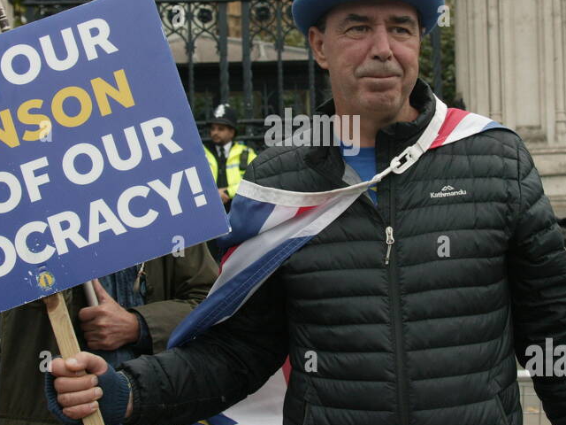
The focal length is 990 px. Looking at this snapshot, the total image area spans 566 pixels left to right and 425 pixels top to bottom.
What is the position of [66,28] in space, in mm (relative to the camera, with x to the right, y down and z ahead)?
(-480, -408, 2200)

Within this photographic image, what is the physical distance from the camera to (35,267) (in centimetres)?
213

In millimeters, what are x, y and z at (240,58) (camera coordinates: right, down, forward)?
(-496, -1817, 11668)

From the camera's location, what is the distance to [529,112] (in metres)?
8.30

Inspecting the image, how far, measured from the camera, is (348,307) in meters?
2.10

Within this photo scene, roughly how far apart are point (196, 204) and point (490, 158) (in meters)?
0.66

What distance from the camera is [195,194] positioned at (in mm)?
2190

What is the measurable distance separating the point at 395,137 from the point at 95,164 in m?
0.66

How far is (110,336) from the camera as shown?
2.55 m

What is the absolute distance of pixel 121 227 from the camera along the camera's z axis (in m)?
2.15

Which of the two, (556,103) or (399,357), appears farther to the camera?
(556,103)

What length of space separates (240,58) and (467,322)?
9.83m

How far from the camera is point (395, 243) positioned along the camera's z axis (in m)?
2.11

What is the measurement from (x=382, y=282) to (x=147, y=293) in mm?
1211

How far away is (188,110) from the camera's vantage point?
2.22 metres

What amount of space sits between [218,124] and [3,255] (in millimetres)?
6185

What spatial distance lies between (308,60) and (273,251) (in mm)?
6838

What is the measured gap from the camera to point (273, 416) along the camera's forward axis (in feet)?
10.3

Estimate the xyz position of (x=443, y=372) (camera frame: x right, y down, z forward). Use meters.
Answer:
(0.33, 0.33, 2.06)

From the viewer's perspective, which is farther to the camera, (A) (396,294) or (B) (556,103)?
(B) (556,103)

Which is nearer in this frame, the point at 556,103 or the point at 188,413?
the point at 188,413
